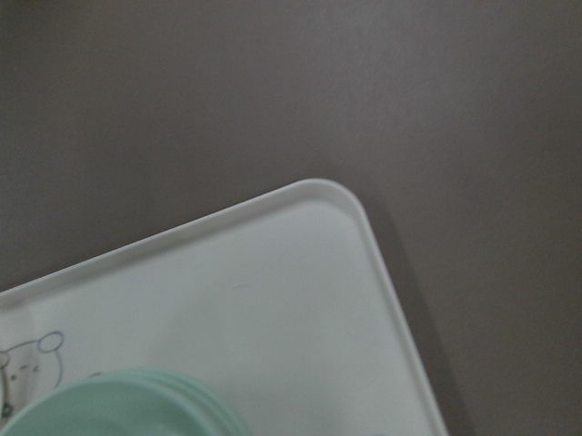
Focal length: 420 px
Tell me: point <430, 393> or point <413, 66>, which is nearer the camera? Point <430, 393>.
depth of point <564, 411>
(Unit: metres) 0.236 metres.
What's the camera's distance to point <188, 60>? (Unit: metres) 0.315 metres.
checking depth order, point <486, 300> or point <125, 239> nearer the camera? Point <486, 300>.
Please report the distance between the lens and point <9, 295>. (Unit: metres) 0.289 metres.
Estimate, in the real 3D scene, the distance from point <486, 300> to point <413, 66>. (Unit: metres) 0.161 metres.
